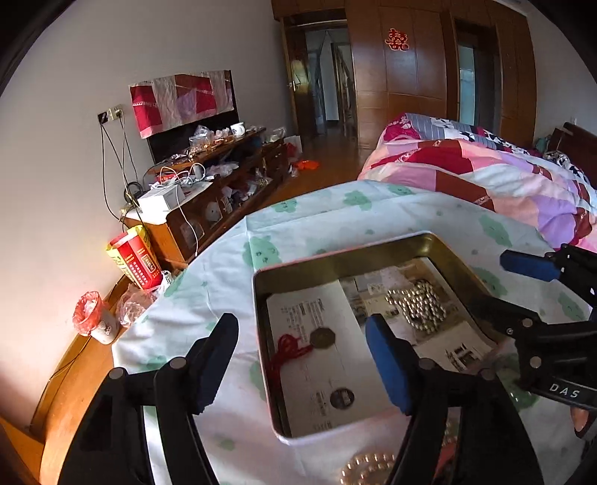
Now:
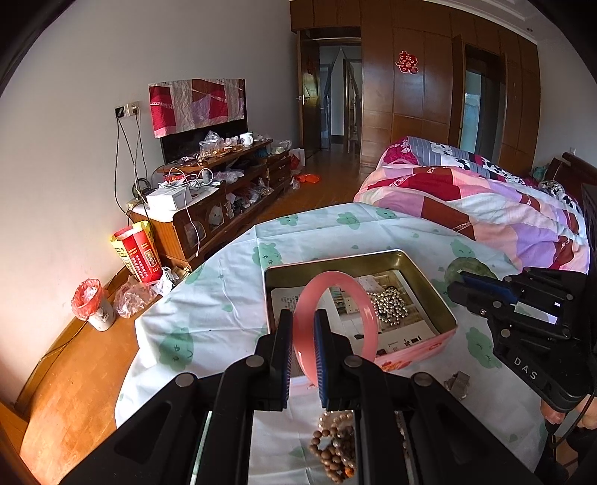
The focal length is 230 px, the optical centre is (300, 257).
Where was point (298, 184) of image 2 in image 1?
[297, 172]
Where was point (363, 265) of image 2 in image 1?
[385, 254]
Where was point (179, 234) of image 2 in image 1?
[175, 235]
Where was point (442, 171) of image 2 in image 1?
[449, 144]
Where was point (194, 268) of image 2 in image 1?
hidden
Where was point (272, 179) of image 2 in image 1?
[269, 168]
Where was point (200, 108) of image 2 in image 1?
[186, 103]
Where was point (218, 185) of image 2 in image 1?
[212, 179]
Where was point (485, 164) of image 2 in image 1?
[488, 136]
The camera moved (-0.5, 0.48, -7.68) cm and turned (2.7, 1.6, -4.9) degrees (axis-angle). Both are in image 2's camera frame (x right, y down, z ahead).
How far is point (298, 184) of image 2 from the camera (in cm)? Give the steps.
Same point in image 1: (297, 172)
Lens distortion: small
Without the rotation = (297, 172) rotated by (-2.7, -1.6, 4.9) degrees = (297, 184)
Parallax in x = 297 − 298 = -1 px, too small to triangulate
Estimated depth ≈ 223.5 cm
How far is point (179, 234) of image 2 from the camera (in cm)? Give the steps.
Same point in image 1: (175, 235)
Lens distortion: too large to triangulate
Estimated depth ≈ 106.2 cm
